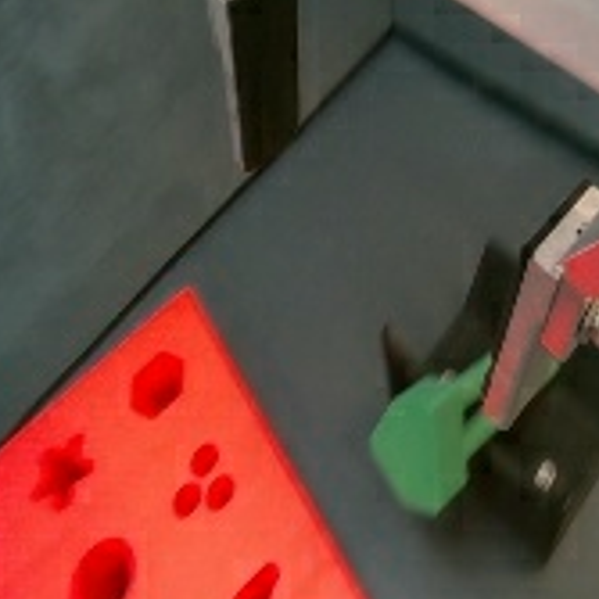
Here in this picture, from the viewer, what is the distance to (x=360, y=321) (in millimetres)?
414

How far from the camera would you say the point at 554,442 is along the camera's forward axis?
33.2cm

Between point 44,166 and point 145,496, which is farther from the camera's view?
point 44,166

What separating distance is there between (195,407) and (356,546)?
120 mm

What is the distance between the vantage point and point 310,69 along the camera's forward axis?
51.4 centimetres

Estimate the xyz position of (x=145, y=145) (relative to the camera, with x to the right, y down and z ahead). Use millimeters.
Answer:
(-122, -92, 467)

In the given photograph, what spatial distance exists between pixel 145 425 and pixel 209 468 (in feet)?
0.15

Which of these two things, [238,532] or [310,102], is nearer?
[238,532]

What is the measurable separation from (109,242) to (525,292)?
40.4 centimetres

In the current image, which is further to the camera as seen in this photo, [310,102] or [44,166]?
[310,102]

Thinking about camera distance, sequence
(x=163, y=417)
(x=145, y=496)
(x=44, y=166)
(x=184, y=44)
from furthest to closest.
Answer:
(x=184, y=44) > (x=44, y=166) > (x=163, y=417) > (x=145, y=496)

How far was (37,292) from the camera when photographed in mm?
442

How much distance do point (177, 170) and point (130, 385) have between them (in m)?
0.16

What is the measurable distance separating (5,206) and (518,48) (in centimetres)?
41.1

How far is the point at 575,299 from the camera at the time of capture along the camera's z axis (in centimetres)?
10.0

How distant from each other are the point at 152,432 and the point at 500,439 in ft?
0.71

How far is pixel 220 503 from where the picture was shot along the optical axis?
0.33 m

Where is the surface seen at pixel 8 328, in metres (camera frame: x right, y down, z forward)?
(-0.218, 0.017, 0.436)

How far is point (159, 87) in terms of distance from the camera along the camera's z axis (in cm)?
47.1

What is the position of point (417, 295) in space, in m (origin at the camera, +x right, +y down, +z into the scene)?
(0.088, -0.002, 0.412)

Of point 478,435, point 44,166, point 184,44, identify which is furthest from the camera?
point 184,44

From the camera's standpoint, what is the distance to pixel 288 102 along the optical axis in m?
0.14

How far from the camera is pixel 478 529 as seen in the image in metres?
0.33
